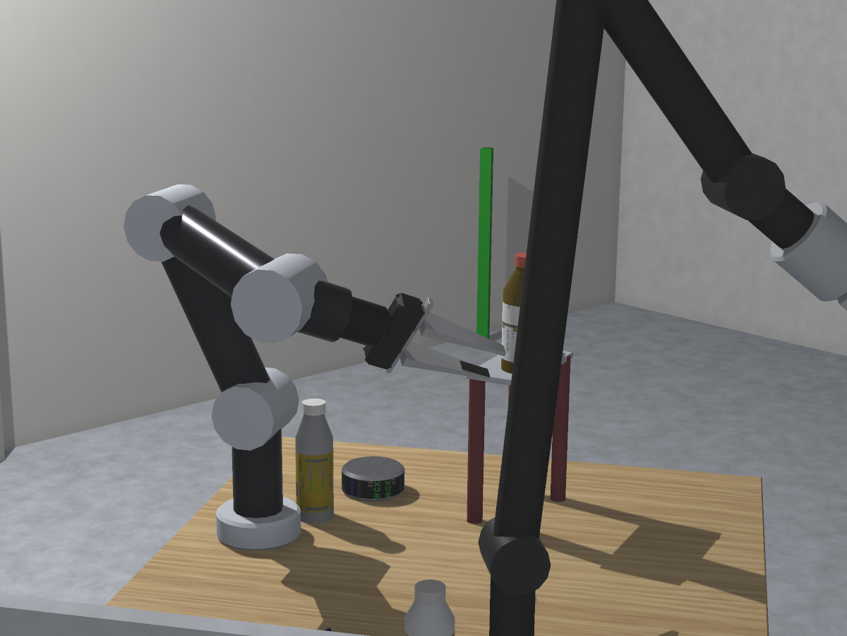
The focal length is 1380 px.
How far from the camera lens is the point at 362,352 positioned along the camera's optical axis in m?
4.693

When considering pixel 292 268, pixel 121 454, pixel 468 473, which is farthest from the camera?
pixel 121 454

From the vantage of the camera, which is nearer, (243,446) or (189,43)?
(243,446)

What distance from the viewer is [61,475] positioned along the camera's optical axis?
365.6 cm

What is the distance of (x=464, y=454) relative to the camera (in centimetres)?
201.2

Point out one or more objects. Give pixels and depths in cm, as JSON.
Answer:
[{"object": "bottle", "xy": [315, 464], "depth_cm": 174.1}]

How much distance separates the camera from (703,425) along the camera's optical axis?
409.9cm

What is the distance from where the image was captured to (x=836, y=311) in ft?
15.878

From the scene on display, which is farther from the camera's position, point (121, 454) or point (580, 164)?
point (121, 454)

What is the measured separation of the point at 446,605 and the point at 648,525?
0.506 meters

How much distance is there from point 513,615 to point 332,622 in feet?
0.870

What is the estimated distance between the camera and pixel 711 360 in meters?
4.769

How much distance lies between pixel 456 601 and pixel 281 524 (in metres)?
0.254

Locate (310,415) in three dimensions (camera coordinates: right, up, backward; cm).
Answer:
(-14.1, -12.2, -173.4)

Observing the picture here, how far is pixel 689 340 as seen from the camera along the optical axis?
502.5cm

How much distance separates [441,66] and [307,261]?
329.9 cm

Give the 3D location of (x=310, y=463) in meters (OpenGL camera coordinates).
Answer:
(-0.143, -0.183, -1.741)

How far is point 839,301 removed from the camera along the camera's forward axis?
1.282m
